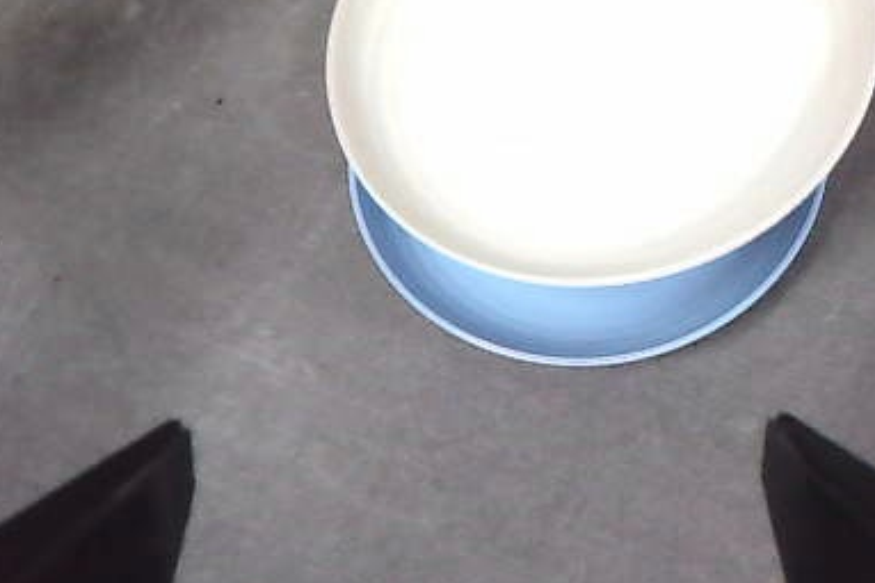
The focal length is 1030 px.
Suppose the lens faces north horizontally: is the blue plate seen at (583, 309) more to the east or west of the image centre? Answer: East
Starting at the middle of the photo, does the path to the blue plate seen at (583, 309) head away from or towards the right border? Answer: Towards
